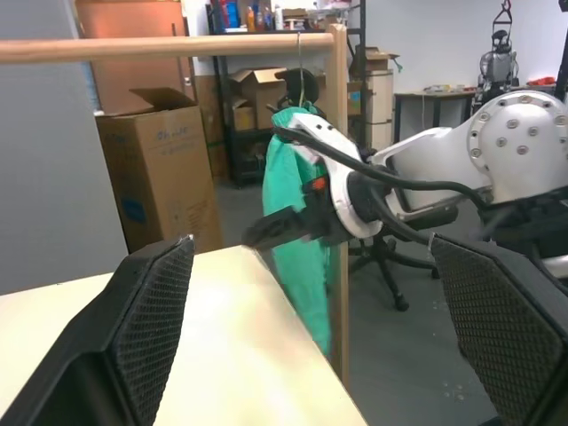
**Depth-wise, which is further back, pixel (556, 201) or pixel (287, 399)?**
pixel (287, 399)

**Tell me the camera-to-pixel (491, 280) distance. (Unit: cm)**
7.4

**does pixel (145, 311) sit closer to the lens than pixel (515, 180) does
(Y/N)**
Y

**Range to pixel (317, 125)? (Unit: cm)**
29.3

